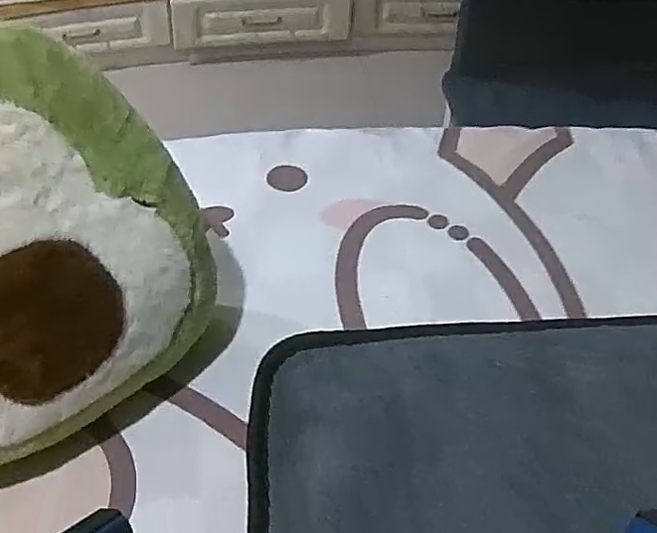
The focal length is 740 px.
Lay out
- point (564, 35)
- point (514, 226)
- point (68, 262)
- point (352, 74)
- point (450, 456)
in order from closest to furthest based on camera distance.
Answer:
point (68, 262)
point (450, 456)
point (514, 226)
point (564, 35)
point (352, 74)

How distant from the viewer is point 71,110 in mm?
282

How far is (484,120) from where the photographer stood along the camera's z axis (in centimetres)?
106.0

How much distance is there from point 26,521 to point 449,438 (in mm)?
185

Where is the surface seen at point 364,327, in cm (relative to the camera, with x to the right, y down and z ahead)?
(1.7, 2.9, 36.1)

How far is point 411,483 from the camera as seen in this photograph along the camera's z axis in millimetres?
288

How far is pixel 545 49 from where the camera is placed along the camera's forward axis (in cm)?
110.4

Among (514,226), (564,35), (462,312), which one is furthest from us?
(564,35)

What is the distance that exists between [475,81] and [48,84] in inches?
36.89

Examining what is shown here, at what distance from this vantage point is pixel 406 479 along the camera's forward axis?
0.289 m

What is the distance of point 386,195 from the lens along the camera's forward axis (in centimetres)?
43.0

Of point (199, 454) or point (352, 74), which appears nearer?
point (199, 454)

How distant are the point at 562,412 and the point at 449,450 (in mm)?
58

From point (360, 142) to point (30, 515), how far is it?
0.296m

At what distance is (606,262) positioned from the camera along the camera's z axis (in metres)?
0.399

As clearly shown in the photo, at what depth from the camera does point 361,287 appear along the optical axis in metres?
0.380

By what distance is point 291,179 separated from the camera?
17.31 inches

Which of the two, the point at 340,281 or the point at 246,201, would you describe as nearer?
the point at 340,281

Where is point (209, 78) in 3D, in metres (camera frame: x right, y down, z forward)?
(-0.318, -0.501, 1.916)

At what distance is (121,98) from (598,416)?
0.253 meters

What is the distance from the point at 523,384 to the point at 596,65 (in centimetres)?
95.9

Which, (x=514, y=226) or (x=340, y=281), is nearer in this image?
(x=340, y=281)

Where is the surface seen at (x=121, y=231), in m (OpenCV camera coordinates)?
(-0.082, -0.015, 0.287)
